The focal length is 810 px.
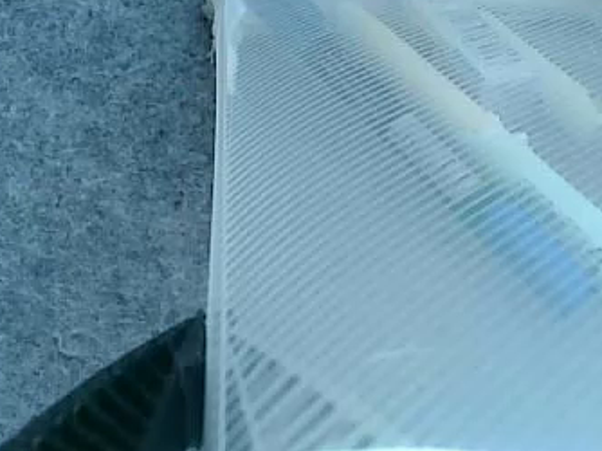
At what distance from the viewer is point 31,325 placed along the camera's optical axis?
0.232 meters

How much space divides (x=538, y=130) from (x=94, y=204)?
0.418 ft

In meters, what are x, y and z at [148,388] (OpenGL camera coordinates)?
(-0.022, -0.024, -0.117)

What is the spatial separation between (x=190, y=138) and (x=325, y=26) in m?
0.049

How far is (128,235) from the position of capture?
23.3 centimetres

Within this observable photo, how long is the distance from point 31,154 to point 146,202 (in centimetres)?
3.6

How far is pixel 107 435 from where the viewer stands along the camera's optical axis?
0.344 feet

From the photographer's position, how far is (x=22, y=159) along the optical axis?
229 millimetres

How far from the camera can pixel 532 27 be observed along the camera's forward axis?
23.8 cm

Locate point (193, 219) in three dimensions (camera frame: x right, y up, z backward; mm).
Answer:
(-31, 2, -234)

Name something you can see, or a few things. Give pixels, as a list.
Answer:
- pouch (467,240)

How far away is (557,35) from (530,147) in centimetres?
3.5

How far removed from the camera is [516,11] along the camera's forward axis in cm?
23.7

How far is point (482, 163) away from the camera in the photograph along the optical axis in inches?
8.80

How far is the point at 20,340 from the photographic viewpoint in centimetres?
23.3
